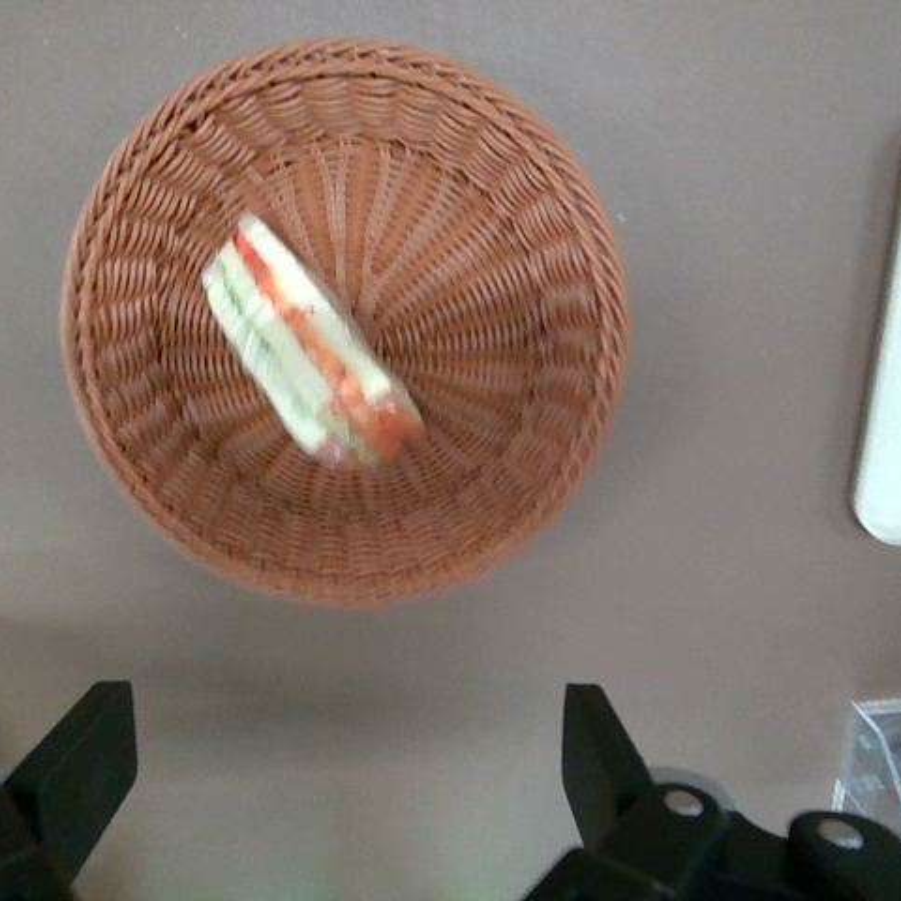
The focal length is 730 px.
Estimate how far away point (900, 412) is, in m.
0.453
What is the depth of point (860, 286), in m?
0.429
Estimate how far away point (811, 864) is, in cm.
9.0
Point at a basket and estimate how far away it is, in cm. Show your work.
Location: (417, 188)
Edge pixels: (145, 121), (545, 520)
Span in the image = √((545 − 145)² + (520 − 121)²) = 565 px
Real span ≈ 28.6 cm
Distance = focal length × real span ÷ span in the image = 730 × 28.6 ÷ 565 = 37.0 cm
